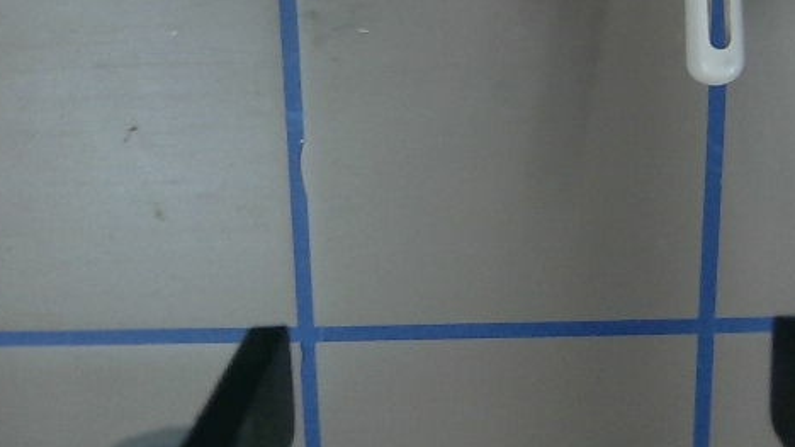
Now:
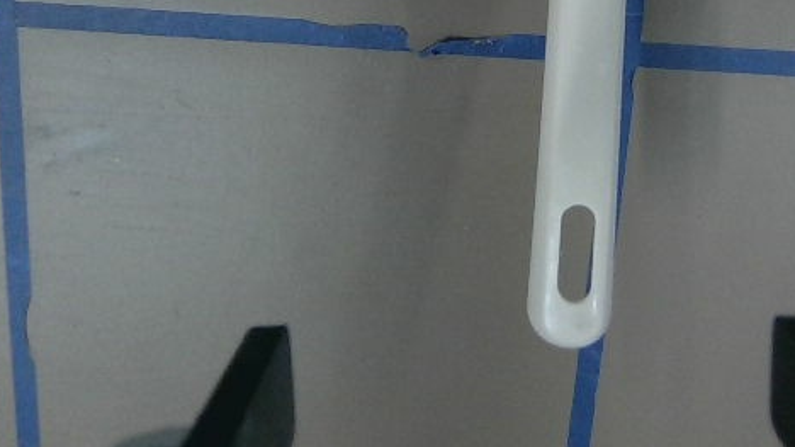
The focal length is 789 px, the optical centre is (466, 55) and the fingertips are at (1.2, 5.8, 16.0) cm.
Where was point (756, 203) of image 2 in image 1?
out of view
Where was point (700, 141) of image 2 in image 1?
out of view
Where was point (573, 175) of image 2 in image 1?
out of view
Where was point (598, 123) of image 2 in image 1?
out of view
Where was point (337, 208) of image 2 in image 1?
[523, 52]
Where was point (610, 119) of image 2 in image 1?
out of view
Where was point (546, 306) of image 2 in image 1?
[701, 56]
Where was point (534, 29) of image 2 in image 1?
out of view
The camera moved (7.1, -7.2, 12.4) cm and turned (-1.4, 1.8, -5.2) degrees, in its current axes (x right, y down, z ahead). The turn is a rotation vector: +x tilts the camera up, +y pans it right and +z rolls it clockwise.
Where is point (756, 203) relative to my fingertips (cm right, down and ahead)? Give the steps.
Same point in image 1: out of view, so can't triangulate
Depth by eye ~ 31.8 cm
Right of the camera = (x - centre x) * depth / focal length = (756 - 466) * 31.8 / 789 = 11.7 cm
Down from the camera = (y - centre y) * depth / focal length = (203 - 55) * 31.8 / 789 = 6.0 cm
Offset = (right, down, depth) - fingertips = (11.7, 6.0, 31.8) - (1.2, 5.8, 16.0) = (10.5, 0.2, 15.8) cm
Between the fingers? no
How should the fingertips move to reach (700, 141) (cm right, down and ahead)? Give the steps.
Same point in image 1: out of view, so can't triangulate
Depth by eye ~ 31.2 cm
Right of the camera = (x - centre x) * depth / focal length = (700 - 466) * 31.2 / 789 = 9.3 cm
Down from the camera = (y - centre y) * depth / focal length = (141 - 55) * 31.2 / 789 = 3.4 cm
Offset = (right, down, depth) - fingertips = (9.3, 3.4, 31.2) - (1.2, 5.8, 16.0) = (8.1, -2.4, 15.2) cm
Between the fingers? no
